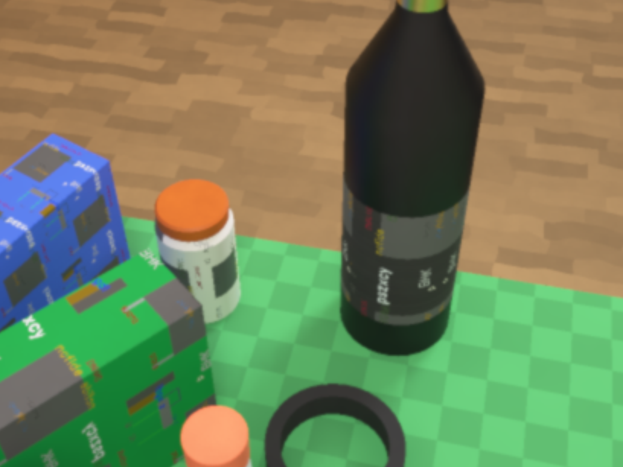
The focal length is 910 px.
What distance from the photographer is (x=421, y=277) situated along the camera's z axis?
2.150ft

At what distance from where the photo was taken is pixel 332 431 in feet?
2.219

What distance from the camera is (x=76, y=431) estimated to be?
0.554 m

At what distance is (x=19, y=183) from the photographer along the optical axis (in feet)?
2.058

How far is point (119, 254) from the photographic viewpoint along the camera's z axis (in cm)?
70.4

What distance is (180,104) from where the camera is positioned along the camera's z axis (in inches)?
79.78

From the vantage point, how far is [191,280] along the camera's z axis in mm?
698

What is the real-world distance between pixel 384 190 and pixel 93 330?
20.5 centimetres

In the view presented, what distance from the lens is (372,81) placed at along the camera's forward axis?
0.557 meters

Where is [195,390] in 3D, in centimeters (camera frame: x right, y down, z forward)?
(-7.8, 10.6, 61.7)

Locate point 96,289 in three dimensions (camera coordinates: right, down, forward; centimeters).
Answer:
(-13.6, 3.6, 57.3)
